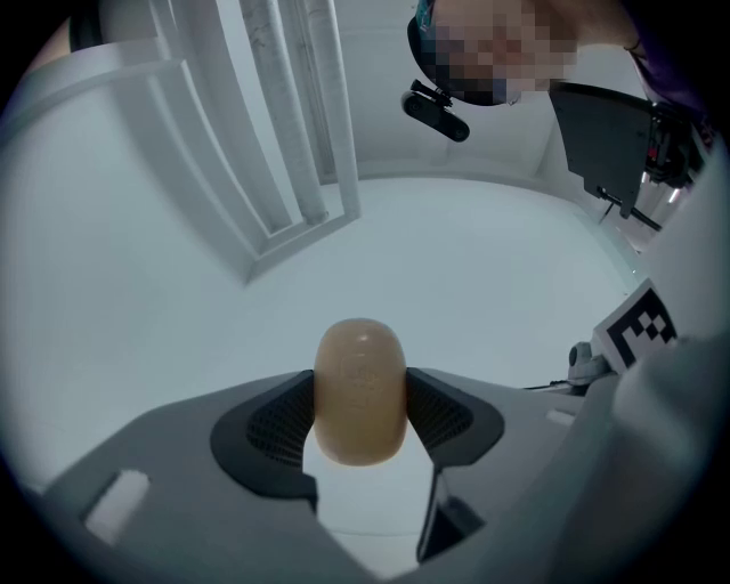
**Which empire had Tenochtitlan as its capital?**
The Aztec Empire

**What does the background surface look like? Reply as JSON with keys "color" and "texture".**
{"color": "pale white-grey", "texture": "smooth and plain"}

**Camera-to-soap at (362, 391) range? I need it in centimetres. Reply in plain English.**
It's roughly 8.2 cm from the lens.

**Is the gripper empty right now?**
No, it's holding something.

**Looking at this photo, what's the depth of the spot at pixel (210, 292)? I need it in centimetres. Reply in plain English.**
Depth: 51.3 cm.

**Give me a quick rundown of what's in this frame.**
A wrist or hand-held gripper with dark ribbed fingertips is pinching a rounded, pale tan object that looks like a bar of soap. Behind it is a plain, pale surface with a white framed structure at upper left. A person with a blurred face and a head-mounted device is at the top right, near some dark equipment and a black-and-white marker.

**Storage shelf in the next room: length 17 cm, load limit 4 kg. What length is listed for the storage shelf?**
The storage shelf is listed as 17 cm long.

